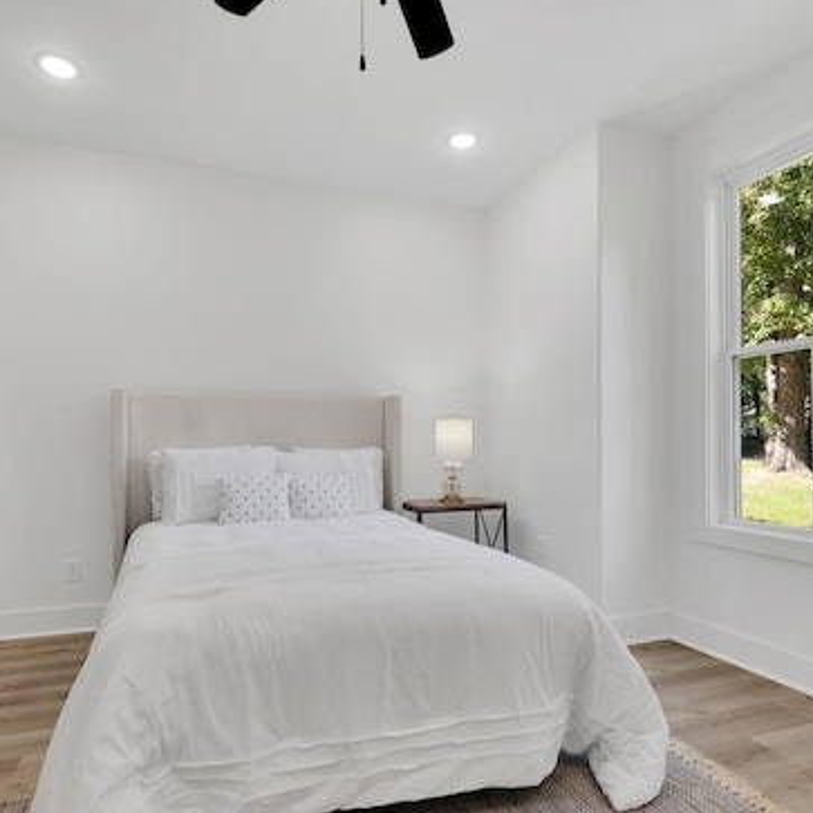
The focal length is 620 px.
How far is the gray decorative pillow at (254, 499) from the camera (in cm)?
321.7
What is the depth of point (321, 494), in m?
3.406
